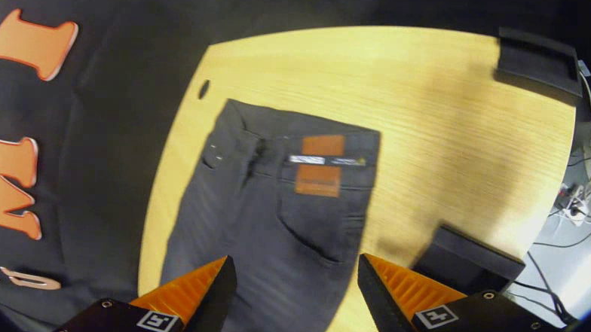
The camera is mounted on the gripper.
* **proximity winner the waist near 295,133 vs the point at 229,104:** the waist near 295,133
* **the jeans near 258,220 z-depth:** 253mm
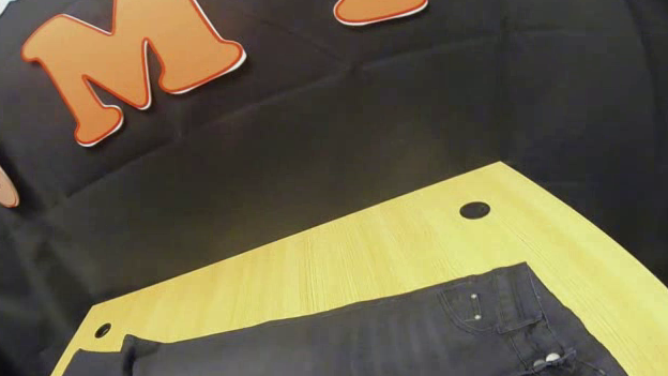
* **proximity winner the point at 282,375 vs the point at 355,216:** the point at 282,375
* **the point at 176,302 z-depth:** 595mm
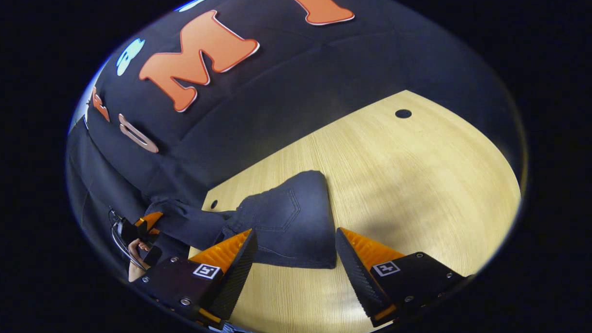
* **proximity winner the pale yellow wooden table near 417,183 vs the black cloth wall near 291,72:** the pale yellow wooden table
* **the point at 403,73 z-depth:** 367mm
